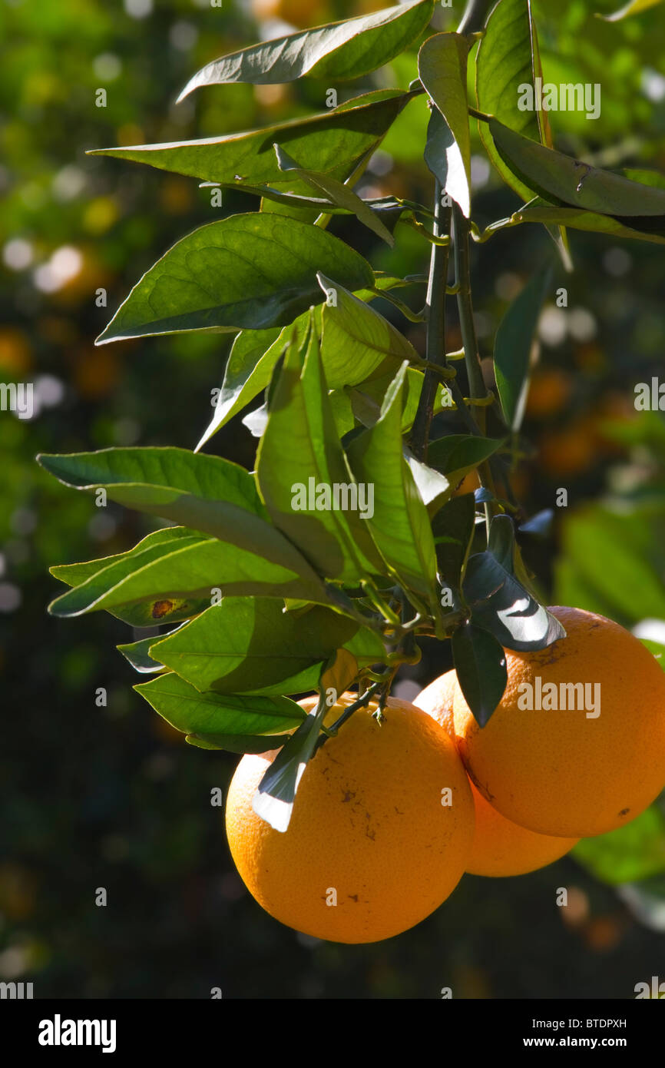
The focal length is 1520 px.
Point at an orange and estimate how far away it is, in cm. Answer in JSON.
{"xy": [358, 829], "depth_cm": 45.7}
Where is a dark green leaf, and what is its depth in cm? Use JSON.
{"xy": [296, 138], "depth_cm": 47.8}
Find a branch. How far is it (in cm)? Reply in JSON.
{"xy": [432, 326], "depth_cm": 46.6}
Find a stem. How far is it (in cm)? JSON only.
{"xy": [468, 339], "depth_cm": 48.9}
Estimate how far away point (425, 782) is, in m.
0.464
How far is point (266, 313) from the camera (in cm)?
45.0
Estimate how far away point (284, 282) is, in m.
0.458
